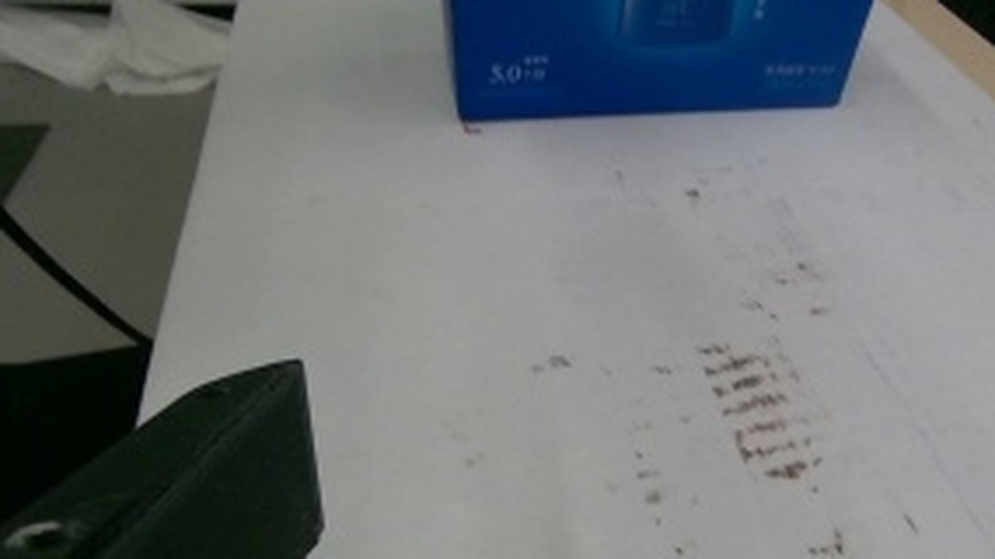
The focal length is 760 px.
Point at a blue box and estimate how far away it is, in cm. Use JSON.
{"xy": [616, 19], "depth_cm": 41.9}
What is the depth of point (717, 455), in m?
0.293
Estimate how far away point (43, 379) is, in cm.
43.0
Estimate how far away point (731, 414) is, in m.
0.308
